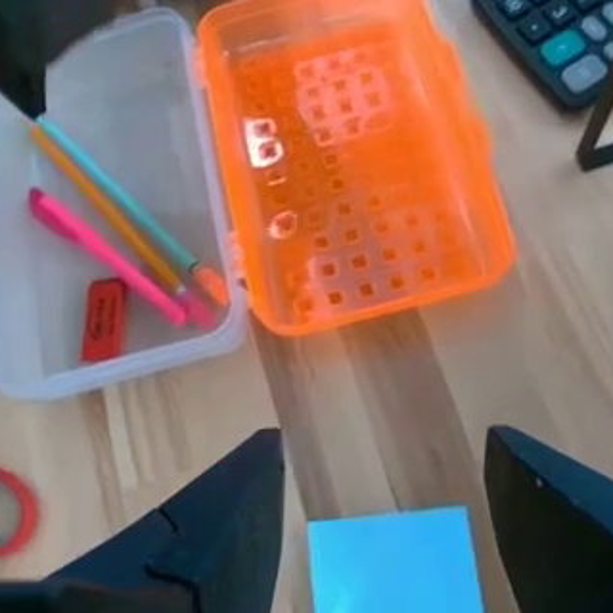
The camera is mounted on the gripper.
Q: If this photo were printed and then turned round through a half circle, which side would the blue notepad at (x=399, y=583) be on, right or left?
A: Left.
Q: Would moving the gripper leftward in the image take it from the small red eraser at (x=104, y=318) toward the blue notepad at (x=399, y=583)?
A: No.
